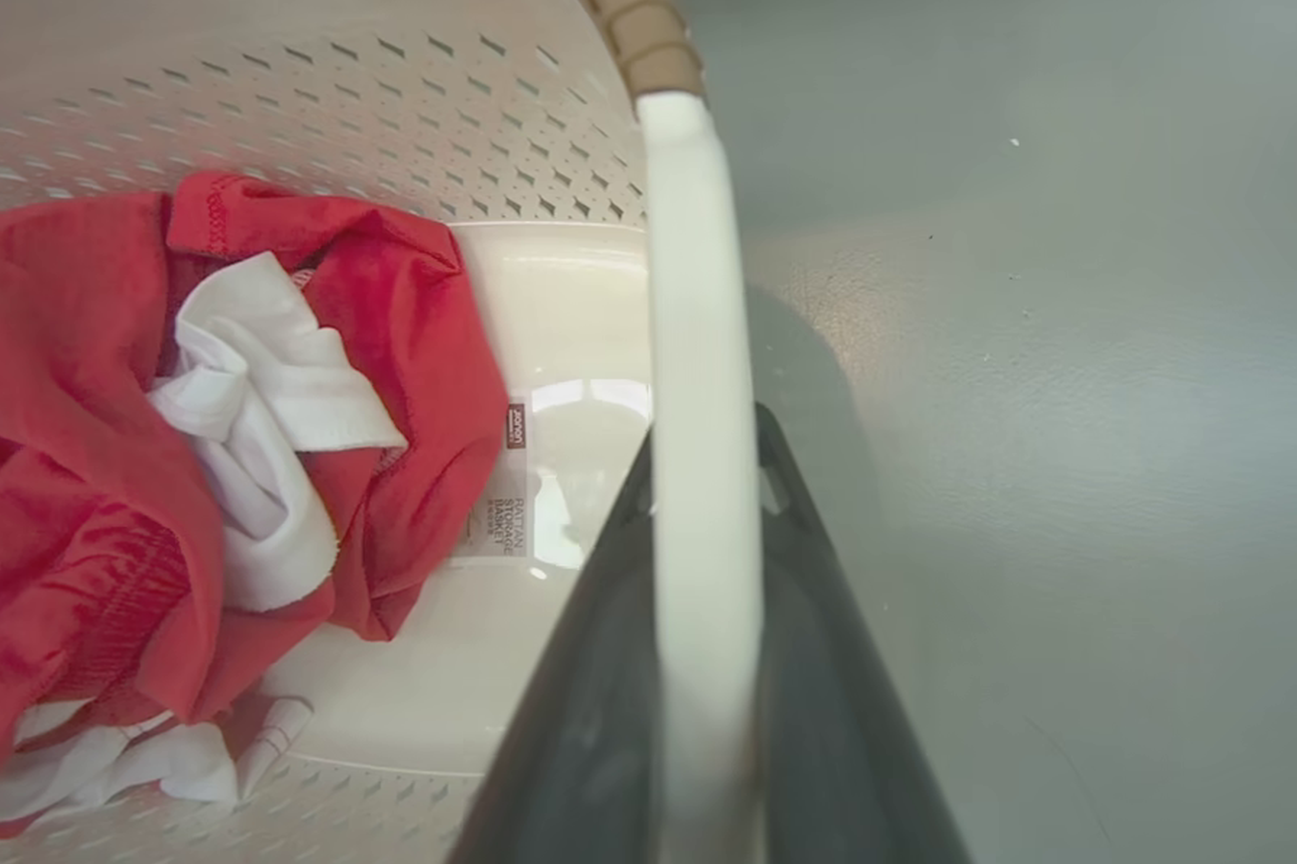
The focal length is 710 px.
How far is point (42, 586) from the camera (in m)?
0.15
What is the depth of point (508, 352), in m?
0.24
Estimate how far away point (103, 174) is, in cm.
19.8
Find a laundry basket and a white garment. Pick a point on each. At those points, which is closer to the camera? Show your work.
Laundry basket: pixel (352, 12), depth ≈ 14.9 cm
White garment: pixel (268, 398), depth ≈ 18.5 cm
Comparison: 14.9 < 18.5
Answer: laundry basket
